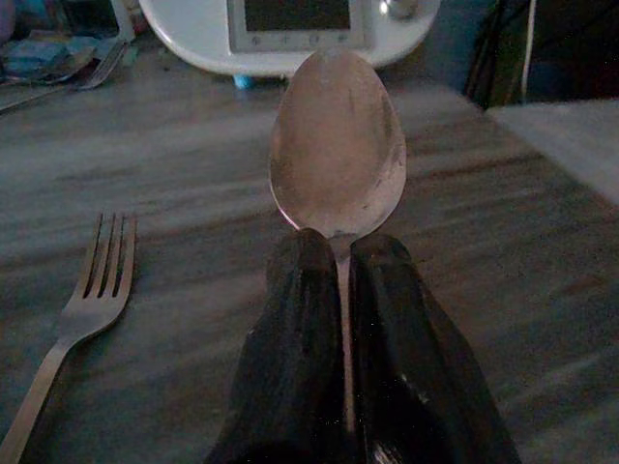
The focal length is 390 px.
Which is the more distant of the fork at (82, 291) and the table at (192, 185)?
The table.
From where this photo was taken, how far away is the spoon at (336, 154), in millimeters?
125 mm.
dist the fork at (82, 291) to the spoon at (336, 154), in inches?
5.0 in.
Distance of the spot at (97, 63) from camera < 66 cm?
Yep.
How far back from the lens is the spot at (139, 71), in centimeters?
40.0 cm.
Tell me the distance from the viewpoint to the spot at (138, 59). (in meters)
0.425 m.
